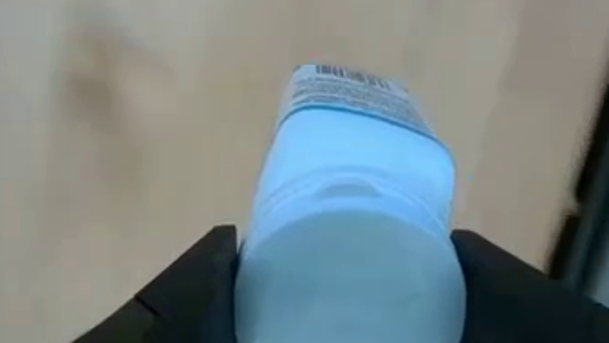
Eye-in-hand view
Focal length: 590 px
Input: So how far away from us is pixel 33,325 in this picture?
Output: approx. 29.4 cm
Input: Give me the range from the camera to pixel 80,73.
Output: approx. 26.3 cm
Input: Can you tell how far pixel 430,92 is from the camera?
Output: approx. 27.9 cm
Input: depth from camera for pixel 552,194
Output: approx. 29.9 cm
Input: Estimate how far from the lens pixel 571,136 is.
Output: approx. 29.2 cm
